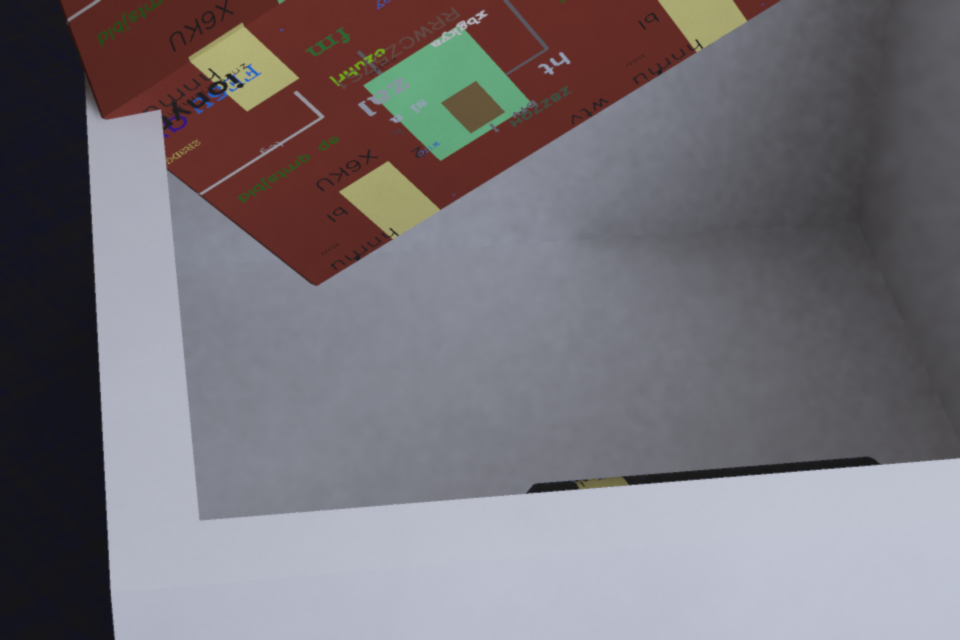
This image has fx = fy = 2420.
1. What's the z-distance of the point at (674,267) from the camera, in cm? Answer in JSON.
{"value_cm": 78.5}
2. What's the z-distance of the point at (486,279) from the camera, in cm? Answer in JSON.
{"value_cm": 77.7}
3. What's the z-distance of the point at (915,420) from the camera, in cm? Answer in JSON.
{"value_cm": 72.9}
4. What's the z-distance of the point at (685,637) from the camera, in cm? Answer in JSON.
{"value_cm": 38.2}
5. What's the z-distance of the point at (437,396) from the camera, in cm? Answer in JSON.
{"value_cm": 73.1}
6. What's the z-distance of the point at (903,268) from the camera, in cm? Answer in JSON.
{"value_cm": 76.3}
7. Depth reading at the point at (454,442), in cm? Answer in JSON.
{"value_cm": 71.5}
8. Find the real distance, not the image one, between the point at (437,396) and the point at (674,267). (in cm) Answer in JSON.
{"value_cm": 10.2}
